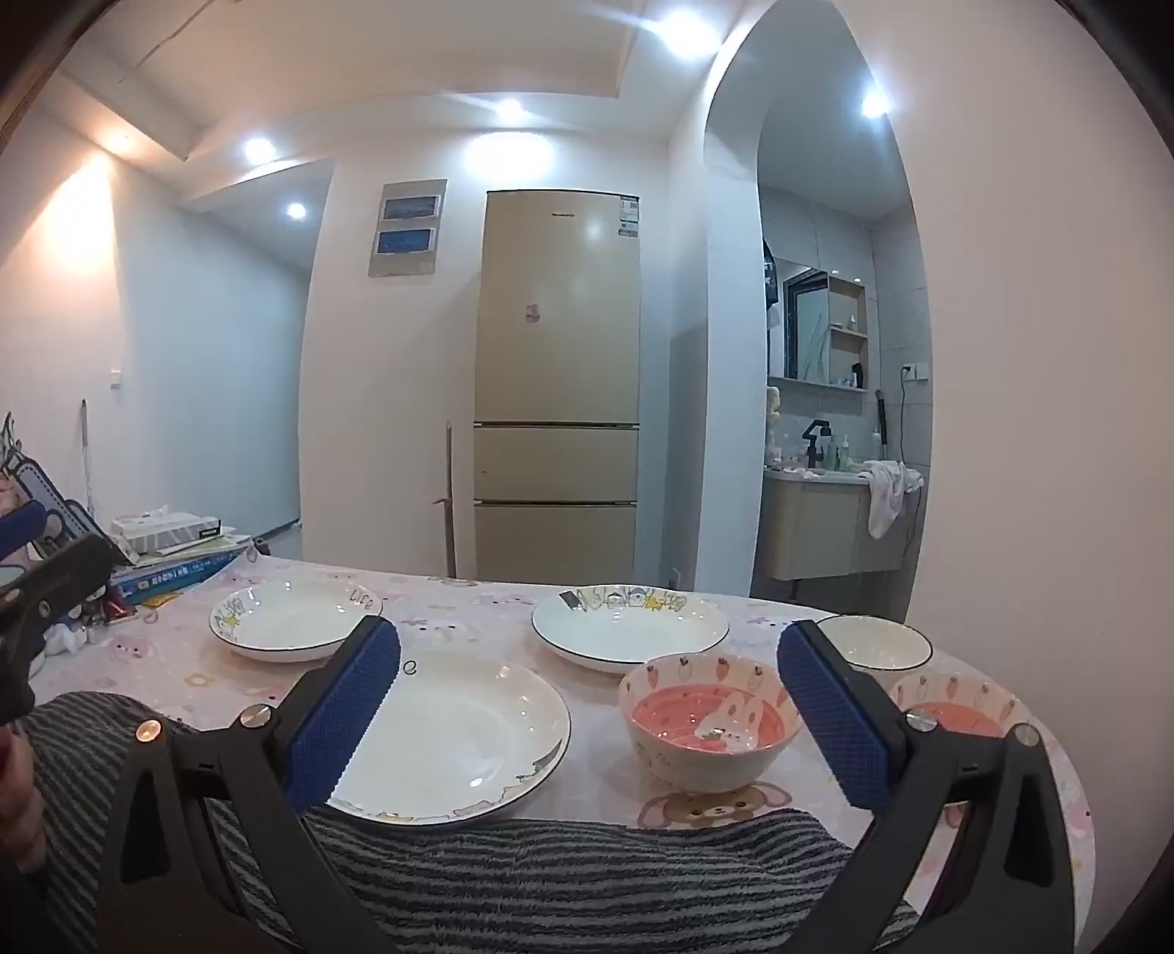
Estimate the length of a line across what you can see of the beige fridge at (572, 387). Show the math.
Real size: about 50.8 cm
Edge pixels: (476, 385), (638, 389)
Apparent size = sqrt((638 - 476)^2 + (389 - 385)^2) = 162 px
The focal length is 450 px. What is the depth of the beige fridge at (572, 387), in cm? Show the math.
Distance = focal length * real size / apparent size = 450 * 50.8 / 162 = 141.1 cm
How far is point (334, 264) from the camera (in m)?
1.674
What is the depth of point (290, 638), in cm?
38.5
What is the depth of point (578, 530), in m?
1.428
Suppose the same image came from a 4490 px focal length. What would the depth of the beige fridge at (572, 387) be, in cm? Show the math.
Distance = focal length * real size / apparent size = 4490 * 50.8 / 162 = 1408.0 cm
